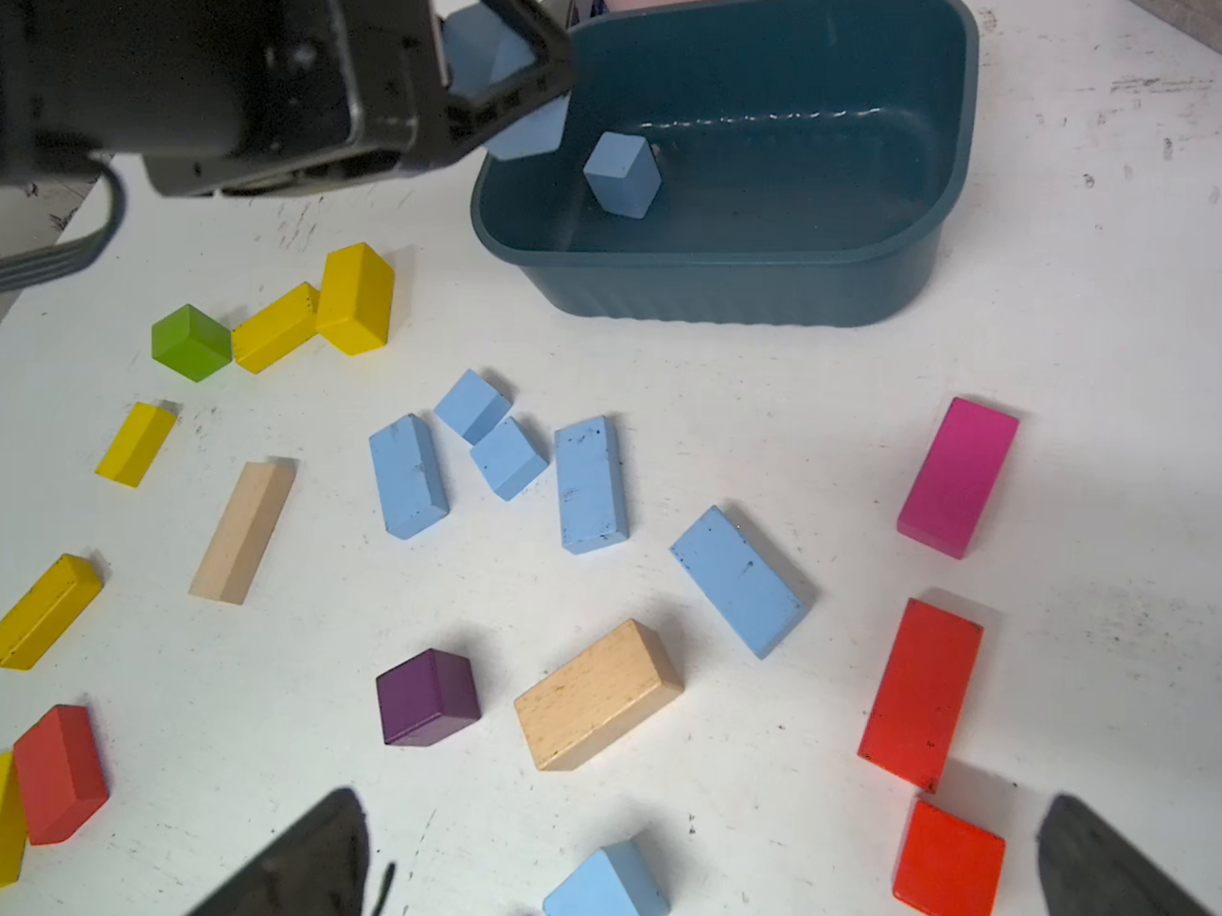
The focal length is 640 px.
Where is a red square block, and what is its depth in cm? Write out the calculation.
Location: (54, 753)
Edges: (48, 712), (71, 833)
Size in pixels = sqrt((71 - 48)^2 + (833 - 712)^2) = 123 px
Real size ≈ 6.2 cm
Distance from the camera = focal length * real size / size in pixels = 640 * 6.2 / 123 = 32.3 cm
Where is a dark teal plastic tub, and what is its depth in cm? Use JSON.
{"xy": [799, 99], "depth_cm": 37.3}
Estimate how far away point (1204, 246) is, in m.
0.293
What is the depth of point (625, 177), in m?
0.366
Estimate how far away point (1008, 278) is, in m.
0.312
